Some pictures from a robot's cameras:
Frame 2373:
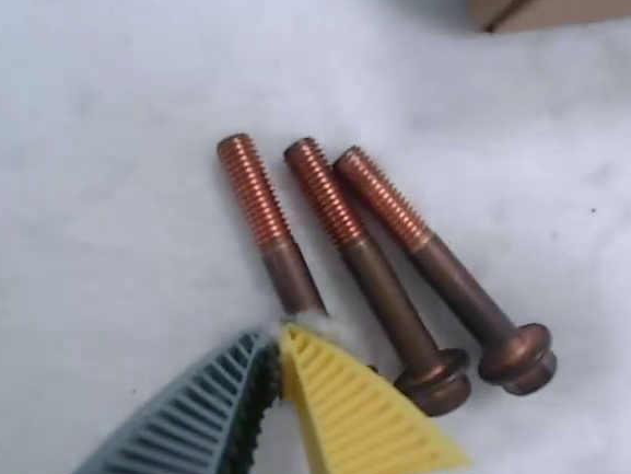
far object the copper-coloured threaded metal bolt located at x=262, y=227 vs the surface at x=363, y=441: The copper-coloured threaded metal bolt located at x=262, y=227.
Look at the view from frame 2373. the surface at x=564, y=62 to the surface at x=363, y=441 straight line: 113 mm.
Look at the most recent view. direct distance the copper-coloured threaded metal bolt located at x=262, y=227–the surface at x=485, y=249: 61 mm.
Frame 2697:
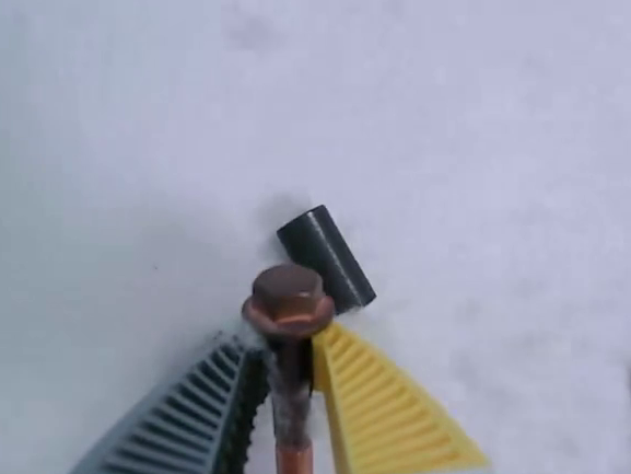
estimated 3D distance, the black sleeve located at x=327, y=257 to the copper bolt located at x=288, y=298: 42 mm.
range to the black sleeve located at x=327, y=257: 152 mm.
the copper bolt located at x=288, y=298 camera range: 112 mm.
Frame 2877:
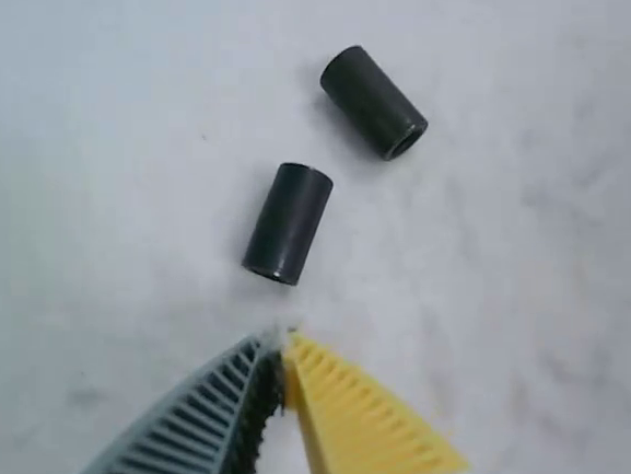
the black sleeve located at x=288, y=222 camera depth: 144 mm.
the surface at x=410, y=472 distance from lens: 82 mm.
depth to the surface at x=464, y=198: 160 mm.
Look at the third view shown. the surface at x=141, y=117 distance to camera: 170 mm.
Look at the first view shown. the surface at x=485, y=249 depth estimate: 134 mm.
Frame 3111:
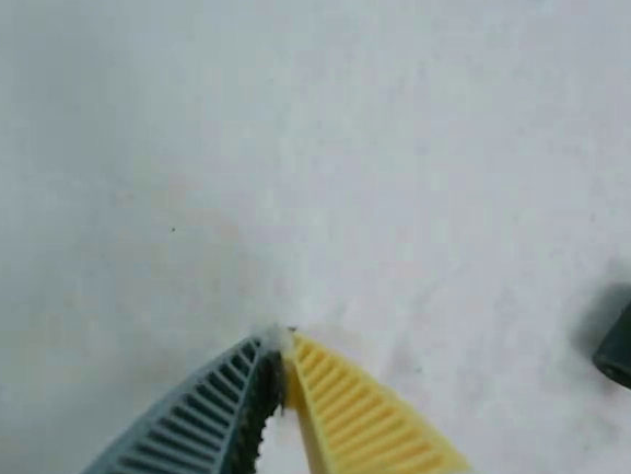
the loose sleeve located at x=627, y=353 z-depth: 148 mm.
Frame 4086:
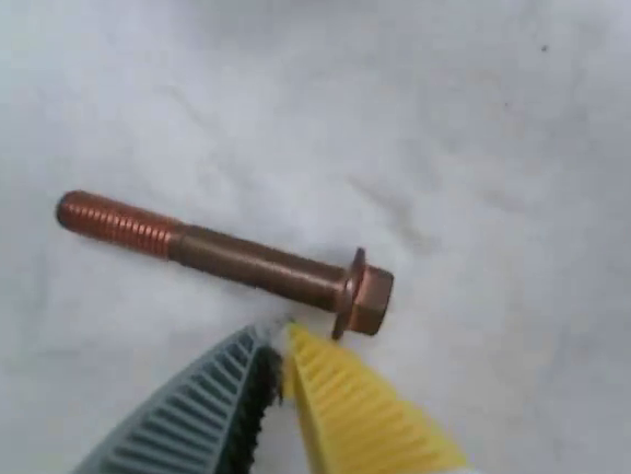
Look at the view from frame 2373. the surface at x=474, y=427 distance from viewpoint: 136 mm.
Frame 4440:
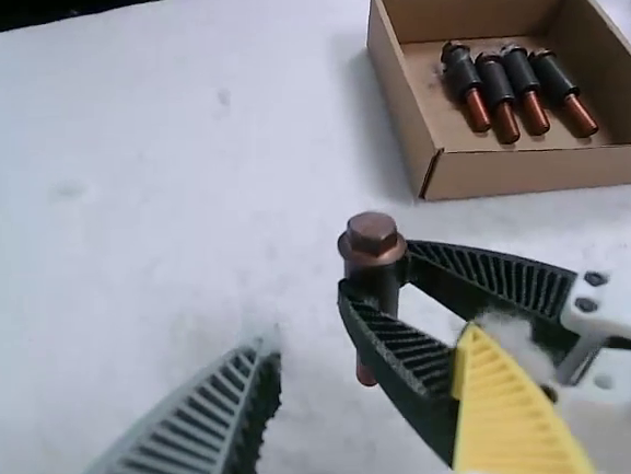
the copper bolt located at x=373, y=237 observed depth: 145 mm.
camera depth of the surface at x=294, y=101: 335 mm.
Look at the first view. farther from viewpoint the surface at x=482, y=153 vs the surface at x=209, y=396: The surface at x=482, y=153.
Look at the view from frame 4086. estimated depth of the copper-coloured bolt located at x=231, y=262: 111 mm.
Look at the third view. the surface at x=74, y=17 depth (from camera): 181 mm.
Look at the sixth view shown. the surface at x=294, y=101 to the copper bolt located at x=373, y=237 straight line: 214 mm.
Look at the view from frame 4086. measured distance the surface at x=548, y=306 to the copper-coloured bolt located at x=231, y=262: 74 mm.
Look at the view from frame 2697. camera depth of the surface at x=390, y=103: 181 mm.
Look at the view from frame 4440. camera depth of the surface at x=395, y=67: 303 mm.
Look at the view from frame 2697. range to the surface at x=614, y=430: 170 mm.
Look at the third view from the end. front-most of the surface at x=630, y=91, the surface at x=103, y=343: The surface at x=103, y=343.
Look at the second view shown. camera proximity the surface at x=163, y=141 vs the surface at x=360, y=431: The surface at x=360, y=431.
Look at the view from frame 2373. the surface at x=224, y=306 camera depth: 129 mm.
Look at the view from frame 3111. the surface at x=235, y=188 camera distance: 172 mm.
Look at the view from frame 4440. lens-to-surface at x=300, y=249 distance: 268 mm.
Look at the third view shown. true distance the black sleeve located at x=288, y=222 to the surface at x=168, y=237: 43 mm.
